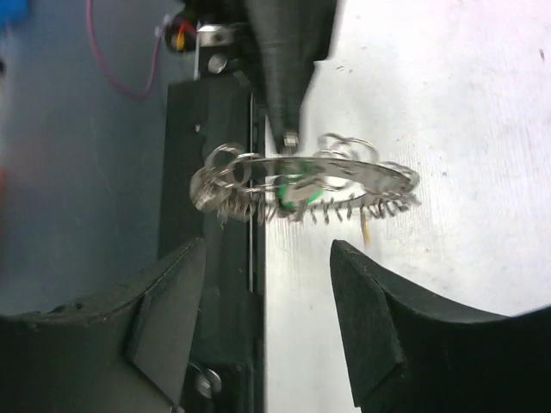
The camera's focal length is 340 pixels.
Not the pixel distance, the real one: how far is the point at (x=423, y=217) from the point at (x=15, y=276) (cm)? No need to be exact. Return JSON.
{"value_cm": 61}
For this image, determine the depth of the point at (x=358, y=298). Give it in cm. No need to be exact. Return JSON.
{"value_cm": 10}
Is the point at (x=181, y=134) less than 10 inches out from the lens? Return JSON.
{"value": false}
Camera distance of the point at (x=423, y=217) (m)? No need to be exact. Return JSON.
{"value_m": 0.39}
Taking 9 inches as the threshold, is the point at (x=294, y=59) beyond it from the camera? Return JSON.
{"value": false}
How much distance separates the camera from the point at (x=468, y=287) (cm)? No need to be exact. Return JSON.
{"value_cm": 37}
